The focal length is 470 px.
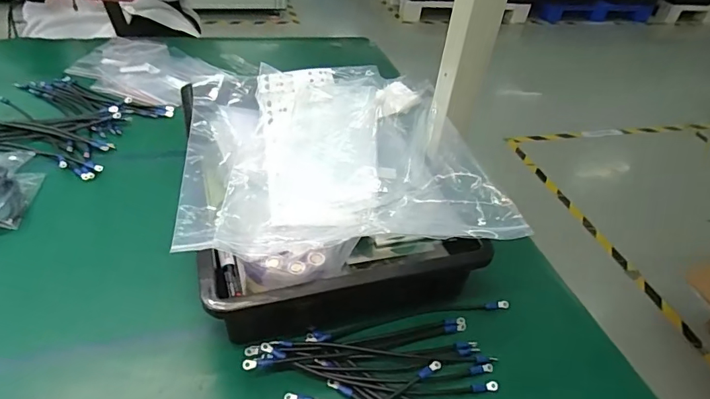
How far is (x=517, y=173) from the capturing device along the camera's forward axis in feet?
7.338

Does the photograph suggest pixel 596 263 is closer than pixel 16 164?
No

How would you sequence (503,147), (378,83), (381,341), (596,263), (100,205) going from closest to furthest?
(381,341), (100,205), (378,83), (596,263), (503,147)

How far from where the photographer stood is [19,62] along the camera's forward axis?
0.968 metres

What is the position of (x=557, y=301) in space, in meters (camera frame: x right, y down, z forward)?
(0.232, 0.117, 0.542)

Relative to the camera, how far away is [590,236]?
1.810 meters

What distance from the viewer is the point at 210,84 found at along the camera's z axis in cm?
72.4

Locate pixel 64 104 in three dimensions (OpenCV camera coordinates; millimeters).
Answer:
(-473, -156, 771)

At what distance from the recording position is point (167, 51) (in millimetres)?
943

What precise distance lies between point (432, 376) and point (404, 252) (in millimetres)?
130

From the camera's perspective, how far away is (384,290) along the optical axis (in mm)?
498

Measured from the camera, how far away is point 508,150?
91.40 inches

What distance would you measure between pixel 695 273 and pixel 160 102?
5.237 ft

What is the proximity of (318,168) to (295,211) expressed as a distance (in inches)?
2.94

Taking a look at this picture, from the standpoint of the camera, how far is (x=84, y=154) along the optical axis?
676 mm

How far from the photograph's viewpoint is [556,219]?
1.955 metres

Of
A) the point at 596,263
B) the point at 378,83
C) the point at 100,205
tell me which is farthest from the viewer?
the point at 596,263

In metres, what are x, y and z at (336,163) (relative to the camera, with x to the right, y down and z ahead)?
(-0.021, -0.043, 0.559)

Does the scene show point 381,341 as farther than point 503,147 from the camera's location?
No

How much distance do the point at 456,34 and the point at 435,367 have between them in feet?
1.146

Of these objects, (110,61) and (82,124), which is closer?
(82,124)

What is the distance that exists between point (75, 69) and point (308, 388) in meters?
0.775
